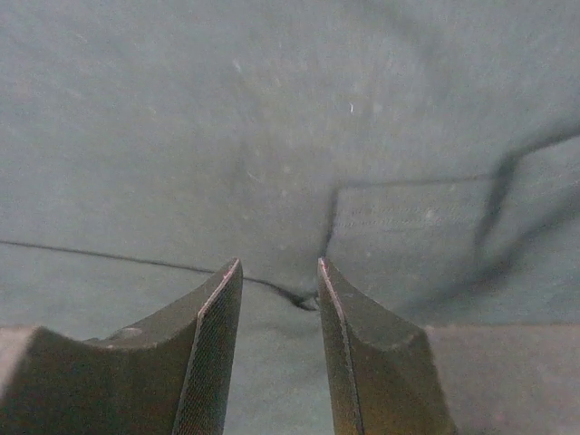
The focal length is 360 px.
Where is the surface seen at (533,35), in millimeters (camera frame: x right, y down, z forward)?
(117, -89, 170)

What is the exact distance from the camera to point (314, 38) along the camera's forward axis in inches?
7.36

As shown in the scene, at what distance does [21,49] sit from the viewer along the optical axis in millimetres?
215

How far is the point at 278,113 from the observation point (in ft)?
0.64

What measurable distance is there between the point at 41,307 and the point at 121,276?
65 millimetres

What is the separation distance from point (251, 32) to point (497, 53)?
0.13m

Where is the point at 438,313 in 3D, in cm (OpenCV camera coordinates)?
(7.9, 5.1, 19.1)

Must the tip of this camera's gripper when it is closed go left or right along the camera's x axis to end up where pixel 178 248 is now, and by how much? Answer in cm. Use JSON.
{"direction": "left", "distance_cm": 6.2}

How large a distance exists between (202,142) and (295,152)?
0.178 feet

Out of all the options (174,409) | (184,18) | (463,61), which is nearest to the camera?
(174,409)

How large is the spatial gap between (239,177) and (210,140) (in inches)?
1.06

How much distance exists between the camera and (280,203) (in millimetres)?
199

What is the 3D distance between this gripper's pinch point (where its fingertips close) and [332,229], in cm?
5.6

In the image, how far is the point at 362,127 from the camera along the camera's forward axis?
0.616ft

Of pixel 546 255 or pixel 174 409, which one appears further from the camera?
pixel 546 255

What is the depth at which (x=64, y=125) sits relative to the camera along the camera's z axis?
215 mm

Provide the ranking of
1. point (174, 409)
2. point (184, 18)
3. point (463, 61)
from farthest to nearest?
1. point (184, 18)
2. point (463, 61)
3. point (174, 409)

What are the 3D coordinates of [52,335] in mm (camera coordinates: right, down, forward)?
(-27, 13, 39)

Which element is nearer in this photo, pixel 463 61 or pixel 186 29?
pixel 463 61

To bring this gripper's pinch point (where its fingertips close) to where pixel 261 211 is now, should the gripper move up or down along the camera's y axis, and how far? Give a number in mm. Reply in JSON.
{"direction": "up", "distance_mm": 24}

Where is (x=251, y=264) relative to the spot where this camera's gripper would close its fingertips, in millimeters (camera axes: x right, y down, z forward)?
(-18, 6, 56)

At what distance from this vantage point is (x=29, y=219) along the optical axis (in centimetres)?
22.6

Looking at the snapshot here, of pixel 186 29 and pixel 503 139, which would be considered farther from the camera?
pixel 186 29

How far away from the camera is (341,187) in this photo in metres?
0.19

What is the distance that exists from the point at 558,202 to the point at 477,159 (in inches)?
1.78

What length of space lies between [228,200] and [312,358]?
10.2 centimetres

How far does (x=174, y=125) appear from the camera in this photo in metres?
0.20
